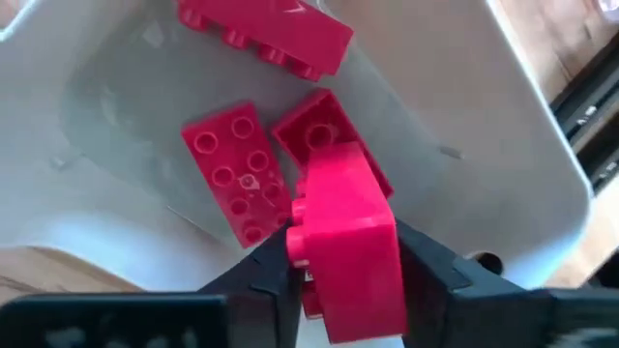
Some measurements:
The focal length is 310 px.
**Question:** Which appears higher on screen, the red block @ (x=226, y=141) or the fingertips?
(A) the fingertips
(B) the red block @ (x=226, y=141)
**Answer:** (B)

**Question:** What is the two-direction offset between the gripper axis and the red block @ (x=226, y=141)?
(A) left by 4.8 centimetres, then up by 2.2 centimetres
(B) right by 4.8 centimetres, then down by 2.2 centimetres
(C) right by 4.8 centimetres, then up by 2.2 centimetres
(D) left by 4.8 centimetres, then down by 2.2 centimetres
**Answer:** (A)

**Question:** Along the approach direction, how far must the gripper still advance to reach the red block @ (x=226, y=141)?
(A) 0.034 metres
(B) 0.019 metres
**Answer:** (A)

